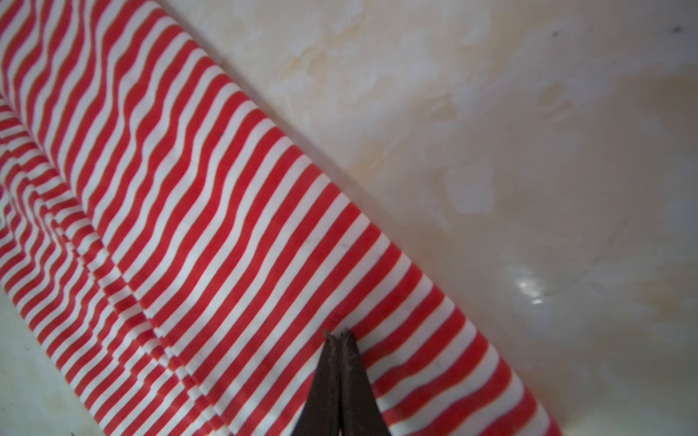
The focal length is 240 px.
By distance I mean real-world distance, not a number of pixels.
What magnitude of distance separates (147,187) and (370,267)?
0.334 feet

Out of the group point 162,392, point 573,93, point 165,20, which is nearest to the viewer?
point 573,93

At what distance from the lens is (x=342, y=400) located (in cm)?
6.6

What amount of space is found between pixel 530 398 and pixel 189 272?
0.135 meters

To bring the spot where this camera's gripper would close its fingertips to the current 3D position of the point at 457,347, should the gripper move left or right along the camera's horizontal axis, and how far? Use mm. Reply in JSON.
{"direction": "right", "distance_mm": 41}

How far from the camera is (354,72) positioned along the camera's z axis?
0.081 metres

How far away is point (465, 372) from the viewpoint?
8.2 cm

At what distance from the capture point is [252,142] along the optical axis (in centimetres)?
9.1

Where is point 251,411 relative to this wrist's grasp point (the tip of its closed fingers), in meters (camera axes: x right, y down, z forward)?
(-0.038, 0.034, 0.014)

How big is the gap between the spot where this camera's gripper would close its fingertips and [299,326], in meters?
0.016

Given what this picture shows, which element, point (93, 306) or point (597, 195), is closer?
point (597, 195)

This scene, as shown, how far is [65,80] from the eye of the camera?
111 millimetres

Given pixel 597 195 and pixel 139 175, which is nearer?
pixel 597 195

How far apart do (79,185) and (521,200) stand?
0.616 ft

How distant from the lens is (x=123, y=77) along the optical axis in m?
0.101

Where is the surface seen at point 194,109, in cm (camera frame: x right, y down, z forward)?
(-5.6, -3.6, 9.5)

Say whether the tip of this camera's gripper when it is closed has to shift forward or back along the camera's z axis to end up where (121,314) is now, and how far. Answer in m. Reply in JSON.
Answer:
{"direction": "forward", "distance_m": 0.031}

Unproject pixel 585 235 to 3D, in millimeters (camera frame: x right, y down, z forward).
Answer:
(70, 8, 70)

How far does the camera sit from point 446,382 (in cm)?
8.4

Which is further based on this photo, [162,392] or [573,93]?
[162,392]

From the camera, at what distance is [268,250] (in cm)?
9.6

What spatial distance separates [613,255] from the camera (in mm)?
69

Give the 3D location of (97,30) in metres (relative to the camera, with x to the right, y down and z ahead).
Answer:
(-0.100, -0.069, 0.101)

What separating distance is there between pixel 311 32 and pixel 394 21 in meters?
0.028

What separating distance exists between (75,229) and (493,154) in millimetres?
189

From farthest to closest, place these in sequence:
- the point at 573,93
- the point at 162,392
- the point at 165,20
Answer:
the point at 162,392
the point at 165,20
the point at 573,93

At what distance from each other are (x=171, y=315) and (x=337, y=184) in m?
0.100
